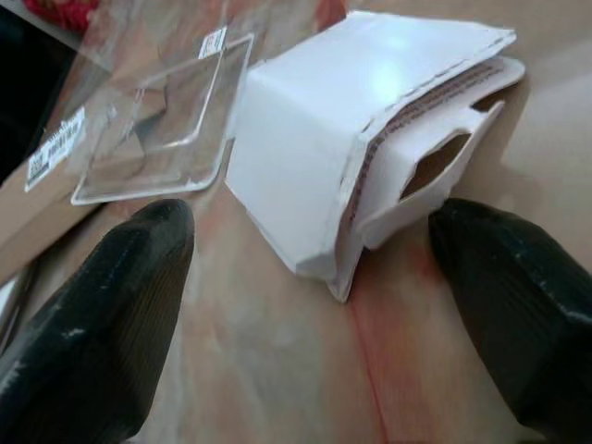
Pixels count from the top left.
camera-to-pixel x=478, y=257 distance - 0.077m.
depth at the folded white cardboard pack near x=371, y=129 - 0.092m.
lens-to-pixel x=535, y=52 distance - 0.104m.
